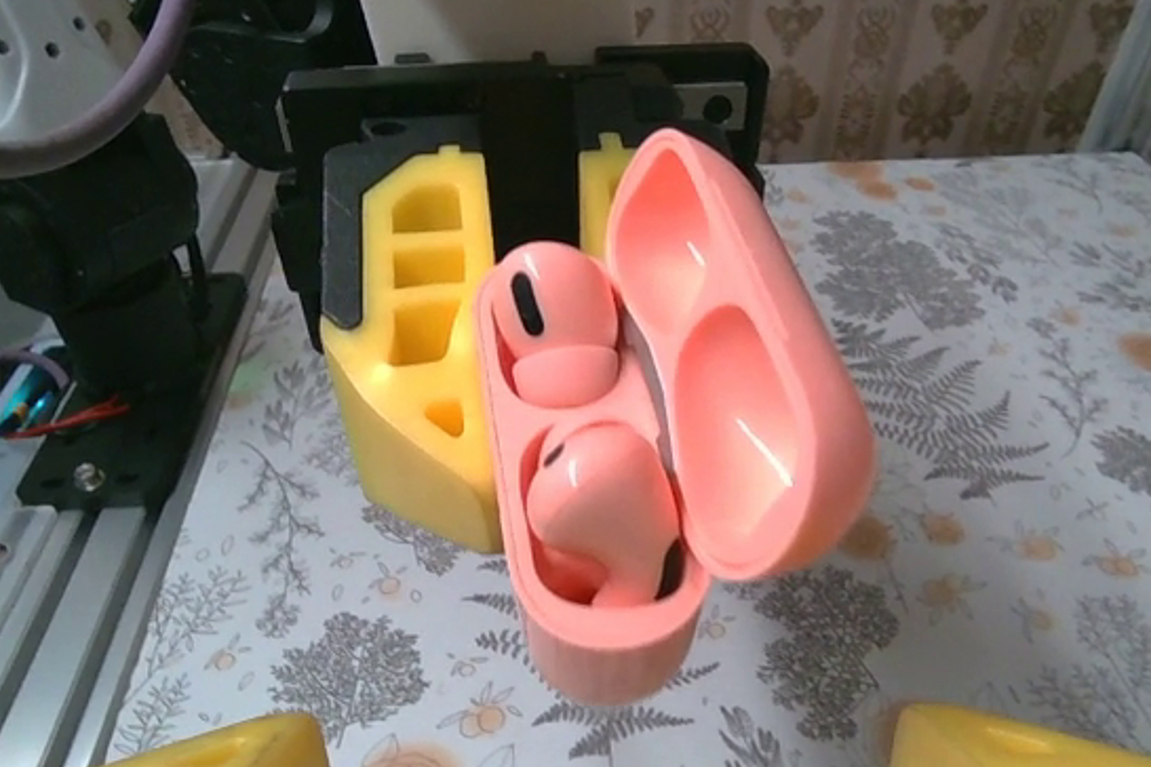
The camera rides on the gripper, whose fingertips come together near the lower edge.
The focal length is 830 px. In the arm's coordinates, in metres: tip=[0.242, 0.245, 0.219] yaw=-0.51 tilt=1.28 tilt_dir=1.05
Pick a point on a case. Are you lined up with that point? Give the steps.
Case: at (599, 624)
Going straight down, the gripper lands at: (611, 749)
Offset right in the picture ≈ -0.002 m
Offset up in the picture ≈ 0.003 m
Picture right, in the arm's axes = (cos(yaw), sin(yaw)) = (cos(-0.51), sin(-0.51)) = (0.873, -0.488)
Picture up, in the arm's axes = (-sin(yaw), cos(yaw)) = (0.488, 0.873)
Move = offset right * picture right + offset up * picture up = -0.002 * (0.873, -0.488) + 0.003 * (0.488, 0.873) = (0.000, 0.004) m
New position = tip + move = (0.242, 0.245) + (0.000, 0.004) = (0.242, 0.249) m
Length of the move = sqrt(0.000^2 + 0.004^2) = 0.004 m
Lined up (within 0.02 m)? 0.004 < 0.02, so yes
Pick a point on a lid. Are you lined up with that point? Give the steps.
Lid: at (743, 384)
Going straight down, the gripper lands at: (611, 749)
Offset right in the picture ≈ 0.012 m
Offset up in the picture ≈ 0.021 m
Picture right, in the arm's axes = (cos(yaw), sin(yaw)) = (cos(-0.51), sin(-0.51)) = (0.873, -0.488)
Picture up, in the arm's axes = (-sin(yaw), cos(yaw)) = (0.488, 0.873)
Move = offset right * picture right + offset up * picture up = 0.012 * (0.873, -0.488) + 0.021 * (0.488, 0.873) = (0.021, 0.012) m
New position = tip + move = (0.242, 0.245) + (0.021, 0.012) = (0.263, 0.257) m
Length of the move = sqrt(0.021^2 + 0.012^2) = 0.024 m
Lined up (within 0.02 m)? 0.024 >= 0.02, so no
